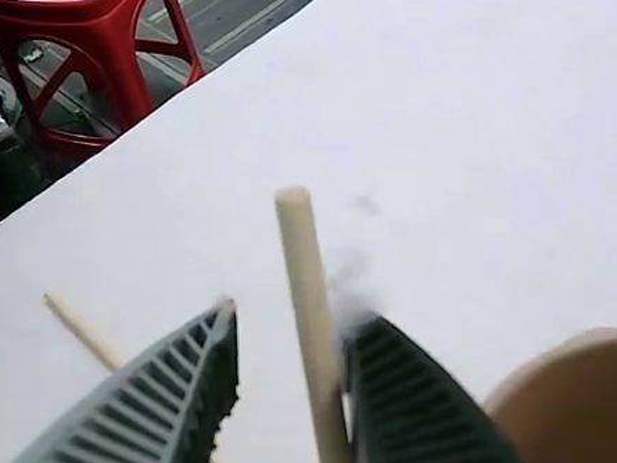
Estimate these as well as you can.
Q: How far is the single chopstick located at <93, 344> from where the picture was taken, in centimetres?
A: Roughly 32.4 centimetres.
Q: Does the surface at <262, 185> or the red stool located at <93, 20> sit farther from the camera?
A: The red stool located at <93, 20>.
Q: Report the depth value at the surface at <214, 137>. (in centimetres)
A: Roughly 40.9 centimetres.
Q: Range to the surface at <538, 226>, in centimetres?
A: Roughly 35.0 centimetres.
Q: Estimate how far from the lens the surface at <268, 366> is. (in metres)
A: Roughly 0.313 metres.
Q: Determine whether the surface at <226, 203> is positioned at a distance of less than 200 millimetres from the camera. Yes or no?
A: No.
